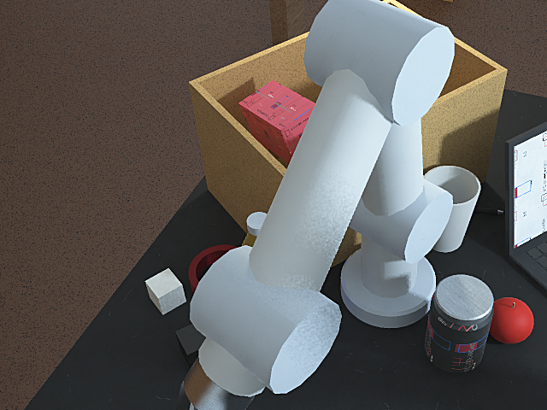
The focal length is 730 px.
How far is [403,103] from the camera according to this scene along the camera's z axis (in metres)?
0.693

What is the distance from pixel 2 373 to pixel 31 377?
0.087 m

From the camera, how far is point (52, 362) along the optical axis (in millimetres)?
2072

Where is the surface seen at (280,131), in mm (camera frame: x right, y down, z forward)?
(10, -101, 994)

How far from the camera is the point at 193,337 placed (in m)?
0.965

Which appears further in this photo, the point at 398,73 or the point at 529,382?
the point at 529,382

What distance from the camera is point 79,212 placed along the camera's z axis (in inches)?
98.14

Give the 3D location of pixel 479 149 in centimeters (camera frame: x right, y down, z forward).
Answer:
(31.8, -8.7, 112.5)

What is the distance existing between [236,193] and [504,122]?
1.716 ft

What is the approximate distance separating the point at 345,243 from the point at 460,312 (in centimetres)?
24.2

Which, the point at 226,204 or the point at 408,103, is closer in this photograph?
the point at 408,103

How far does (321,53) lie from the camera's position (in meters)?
0.710

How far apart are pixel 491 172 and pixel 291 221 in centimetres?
63.3

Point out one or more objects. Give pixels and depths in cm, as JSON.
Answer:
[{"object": "block", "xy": [166, 291], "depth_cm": 102.7}, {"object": "jar", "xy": [458, 323], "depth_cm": 87.4}, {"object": "box", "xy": [277, 118], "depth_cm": 101.5}]

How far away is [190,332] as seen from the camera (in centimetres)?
97.1

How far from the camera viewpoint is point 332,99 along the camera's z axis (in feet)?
2.281

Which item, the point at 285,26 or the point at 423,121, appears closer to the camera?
the point at 423,121

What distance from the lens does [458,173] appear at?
1.064 m
